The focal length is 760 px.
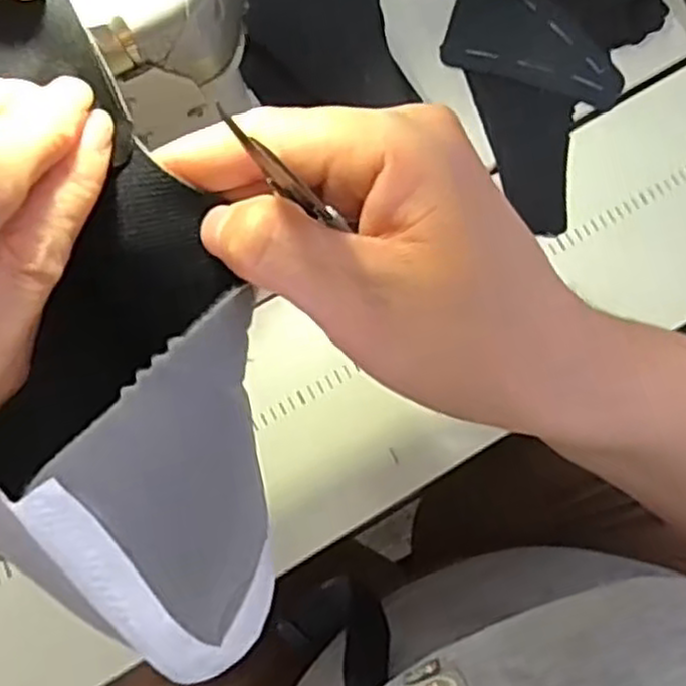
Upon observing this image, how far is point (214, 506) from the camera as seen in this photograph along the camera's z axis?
0.216m

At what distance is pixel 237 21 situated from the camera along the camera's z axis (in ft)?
0.831

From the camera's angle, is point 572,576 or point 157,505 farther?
point 572,576

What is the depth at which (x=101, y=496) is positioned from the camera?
19.7 cm

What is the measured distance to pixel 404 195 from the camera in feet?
0.589

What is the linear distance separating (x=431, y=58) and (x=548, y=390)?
242 mm

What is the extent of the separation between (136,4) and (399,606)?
0.349m

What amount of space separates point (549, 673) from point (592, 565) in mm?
220

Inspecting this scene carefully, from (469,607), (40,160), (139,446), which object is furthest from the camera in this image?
(469,607)

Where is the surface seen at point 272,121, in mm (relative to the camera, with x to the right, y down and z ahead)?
(-18, -57, 189)

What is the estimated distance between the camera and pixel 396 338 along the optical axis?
0.182 m

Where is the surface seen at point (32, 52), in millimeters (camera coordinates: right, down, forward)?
(-82, -77, 195)

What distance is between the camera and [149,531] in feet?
0.672

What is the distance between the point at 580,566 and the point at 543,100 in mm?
255

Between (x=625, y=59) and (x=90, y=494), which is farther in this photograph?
(x=625, y=59)

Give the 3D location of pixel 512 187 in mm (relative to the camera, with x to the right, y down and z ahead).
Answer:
(86, -79, 374)

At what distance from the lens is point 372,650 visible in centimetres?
41.6

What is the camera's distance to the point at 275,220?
0.584ft

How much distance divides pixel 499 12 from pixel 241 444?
0.276 metres

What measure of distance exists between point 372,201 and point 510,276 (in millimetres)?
39

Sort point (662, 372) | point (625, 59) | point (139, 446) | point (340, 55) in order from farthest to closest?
1. point (625, 59)
2. point (340, 55)
3. point (662, 372)
4. point (139, 446)

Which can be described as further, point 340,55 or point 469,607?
point 469,607

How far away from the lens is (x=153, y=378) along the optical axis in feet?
0.611
